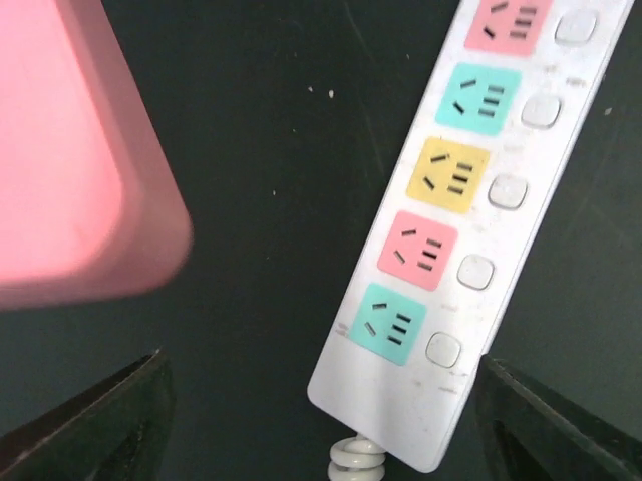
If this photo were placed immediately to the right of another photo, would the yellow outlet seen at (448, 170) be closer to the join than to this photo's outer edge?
no
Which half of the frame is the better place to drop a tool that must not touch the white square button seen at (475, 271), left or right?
left
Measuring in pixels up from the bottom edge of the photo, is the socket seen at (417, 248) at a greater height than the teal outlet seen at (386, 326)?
yes
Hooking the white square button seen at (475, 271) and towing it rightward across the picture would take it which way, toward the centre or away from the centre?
away from the centre
